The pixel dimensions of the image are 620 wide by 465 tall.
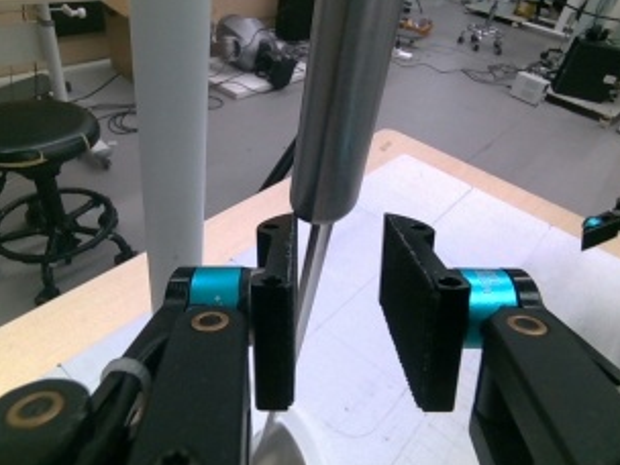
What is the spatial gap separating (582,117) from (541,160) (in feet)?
2.982

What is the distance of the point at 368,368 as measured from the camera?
418mm

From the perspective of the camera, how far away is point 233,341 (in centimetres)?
6.4

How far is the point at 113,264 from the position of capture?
51.39 inches

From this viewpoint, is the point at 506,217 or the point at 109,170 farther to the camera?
the point at 109,170

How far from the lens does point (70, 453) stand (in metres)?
0.047

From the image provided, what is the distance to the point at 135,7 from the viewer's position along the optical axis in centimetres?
10.3

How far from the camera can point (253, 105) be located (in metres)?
2.320

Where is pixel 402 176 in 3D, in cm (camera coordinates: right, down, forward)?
(14.6, -8.9, 70.3)

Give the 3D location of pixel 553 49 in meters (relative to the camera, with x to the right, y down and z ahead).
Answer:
(1.951, -1.464, 3.566)

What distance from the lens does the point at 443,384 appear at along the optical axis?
8.0cm

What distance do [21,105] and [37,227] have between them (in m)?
0.329

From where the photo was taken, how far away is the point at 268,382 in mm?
83

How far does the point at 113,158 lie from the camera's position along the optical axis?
1.753m

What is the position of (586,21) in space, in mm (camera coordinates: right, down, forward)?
(1791, -1371, 2889)

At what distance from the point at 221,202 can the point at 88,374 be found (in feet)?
4.277

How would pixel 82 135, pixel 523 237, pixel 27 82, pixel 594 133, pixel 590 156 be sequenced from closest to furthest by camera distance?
pixel 523 237 → pixel 82 135 → pixel 27 82 → pixel 590 156 → pixel 594 133

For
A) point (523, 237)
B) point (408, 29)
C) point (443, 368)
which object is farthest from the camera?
point (408, 29)

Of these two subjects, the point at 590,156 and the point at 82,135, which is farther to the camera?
the point at 590,156

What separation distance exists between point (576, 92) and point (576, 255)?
2876 millimetres

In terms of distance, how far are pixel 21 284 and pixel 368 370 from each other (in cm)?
115.6

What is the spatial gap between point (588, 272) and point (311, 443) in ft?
1.475
